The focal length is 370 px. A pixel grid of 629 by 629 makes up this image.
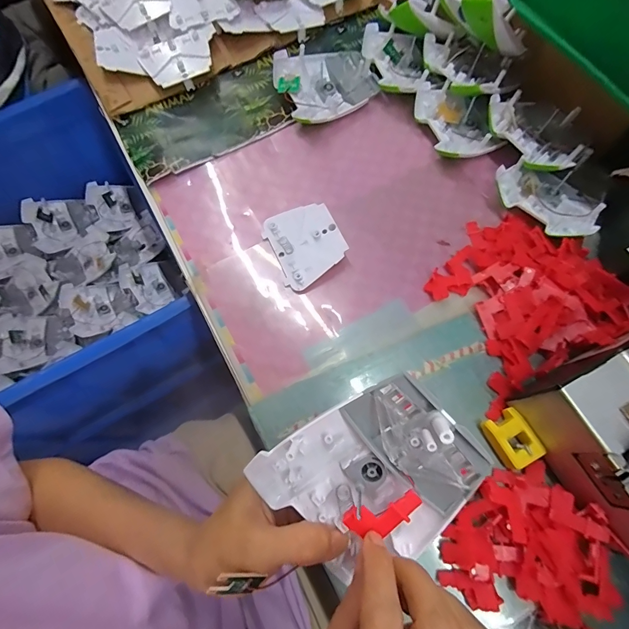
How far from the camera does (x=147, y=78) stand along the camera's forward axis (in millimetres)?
431

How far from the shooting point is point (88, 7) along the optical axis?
0.46 metres

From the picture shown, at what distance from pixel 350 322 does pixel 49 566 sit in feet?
0.88

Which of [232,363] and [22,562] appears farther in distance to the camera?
[232,363]

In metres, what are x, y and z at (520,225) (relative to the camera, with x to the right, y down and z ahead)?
(0.199, -0.085, 0.351)

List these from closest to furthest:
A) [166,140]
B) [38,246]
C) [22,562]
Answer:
[22,562], [166,140], [38,246]

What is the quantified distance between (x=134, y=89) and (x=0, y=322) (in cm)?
43.1

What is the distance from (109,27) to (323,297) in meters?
0.42

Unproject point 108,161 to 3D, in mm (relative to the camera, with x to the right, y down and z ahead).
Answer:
(-356, -264, 641)

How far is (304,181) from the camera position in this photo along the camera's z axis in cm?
39.4

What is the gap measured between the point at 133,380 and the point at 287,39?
0.49 metres

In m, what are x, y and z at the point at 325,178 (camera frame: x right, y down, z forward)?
(0.013, -0.146, 0.396)

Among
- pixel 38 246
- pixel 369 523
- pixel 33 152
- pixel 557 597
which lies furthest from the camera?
pixel 38 246

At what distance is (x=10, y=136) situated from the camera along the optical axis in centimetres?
54.4

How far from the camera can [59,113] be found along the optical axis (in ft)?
1.80

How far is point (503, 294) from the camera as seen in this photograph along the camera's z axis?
12.65 inches

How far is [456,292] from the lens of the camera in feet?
1.11

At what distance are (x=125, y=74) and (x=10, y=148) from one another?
27.2 cm

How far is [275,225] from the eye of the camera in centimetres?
36.1

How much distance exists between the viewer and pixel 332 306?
340 millimetres

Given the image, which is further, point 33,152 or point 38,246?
point 38,246

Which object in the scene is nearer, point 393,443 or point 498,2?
point 393,443

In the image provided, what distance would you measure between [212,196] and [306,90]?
16.3 centimetres
